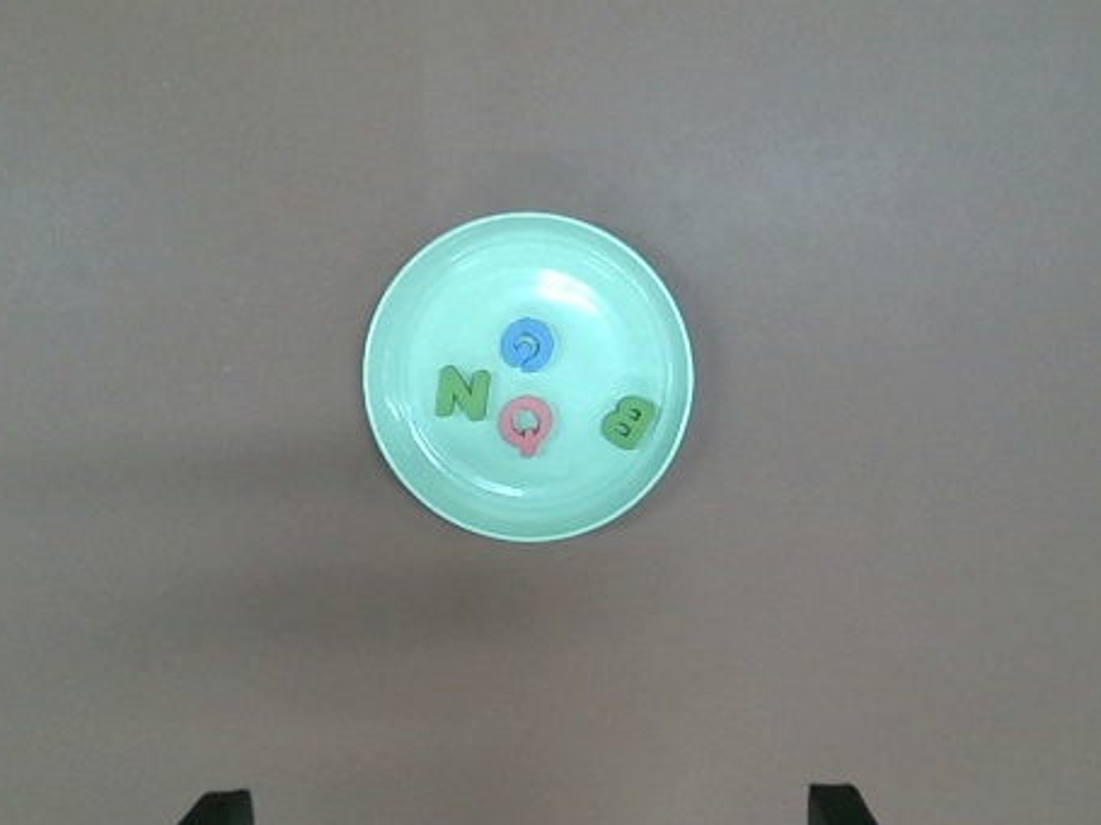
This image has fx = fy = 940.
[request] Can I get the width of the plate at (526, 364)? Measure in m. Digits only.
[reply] 0.198
